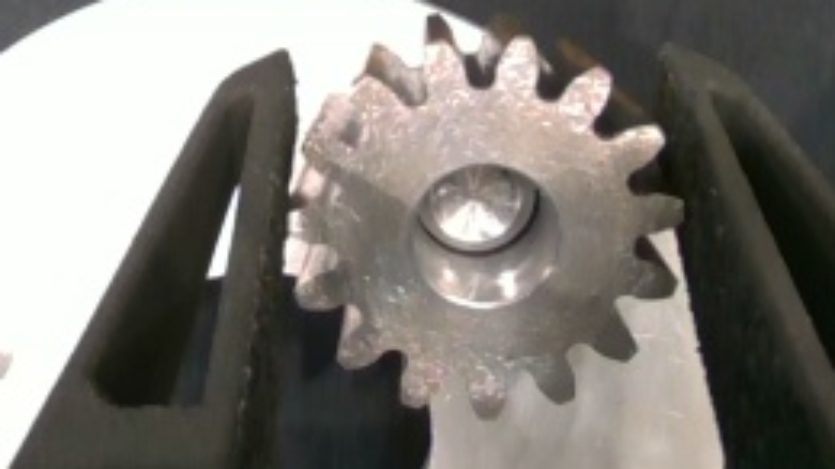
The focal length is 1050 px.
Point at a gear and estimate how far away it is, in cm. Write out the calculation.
Position in the image: (470, 226)
Opposite edges: (464, 387), (514, 41)
Apparent size = √((514 − 464)² + (387 − 41)²) = 350 px
True size ≈ 3.9 cm
Depth = focal length × true size ÷ apparent size = 1050 × 3.9 ÷ 350 = 11.7 cm
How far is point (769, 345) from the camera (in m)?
0.084
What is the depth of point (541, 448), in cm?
15.7
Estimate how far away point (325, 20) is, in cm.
14.8
